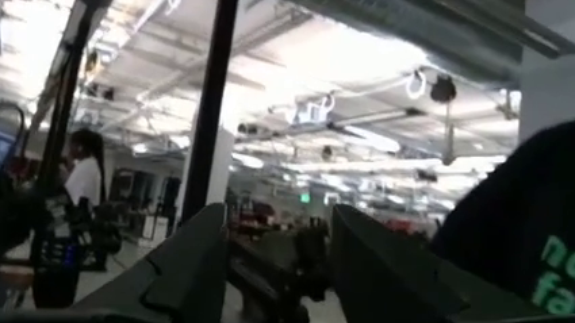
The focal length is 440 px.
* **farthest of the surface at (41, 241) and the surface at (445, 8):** the surface at (445, 8)
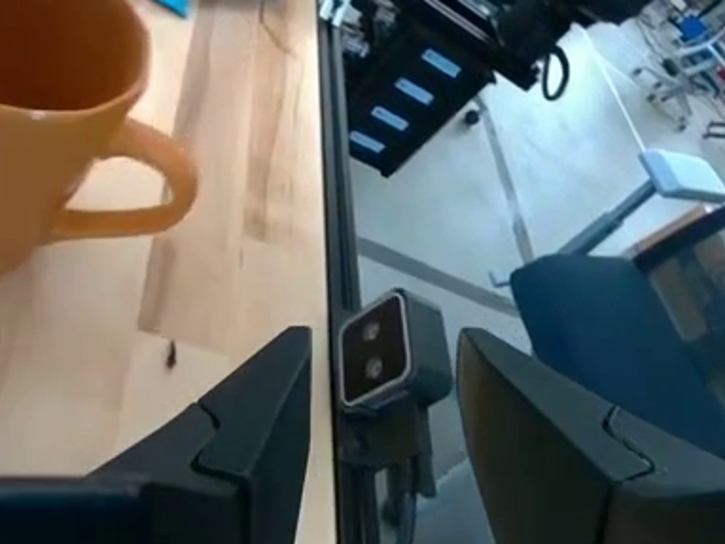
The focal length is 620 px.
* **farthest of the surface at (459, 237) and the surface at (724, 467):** the surface at (459, 237)
